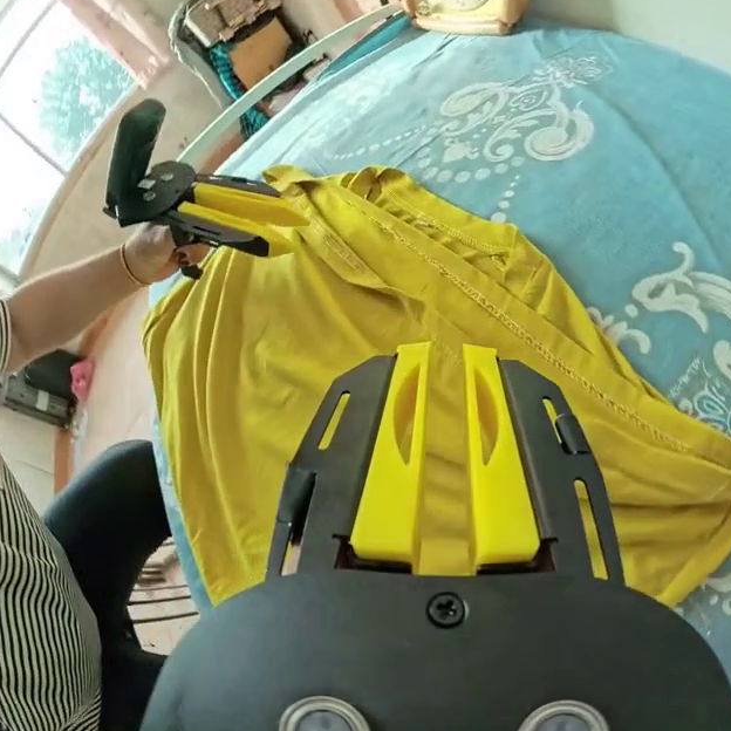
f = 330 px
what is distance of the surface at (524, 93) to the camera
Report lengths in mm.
364 mm

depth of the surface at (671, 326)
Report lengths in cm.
19.0 cm

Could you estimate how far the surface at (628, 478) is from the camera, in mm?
168 mm

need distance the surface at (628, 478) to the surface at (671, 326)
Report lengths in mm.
139 mm

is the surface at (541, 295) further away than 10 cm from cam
yep

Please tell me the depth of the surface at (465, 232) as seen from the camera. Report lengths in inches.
12.9 in

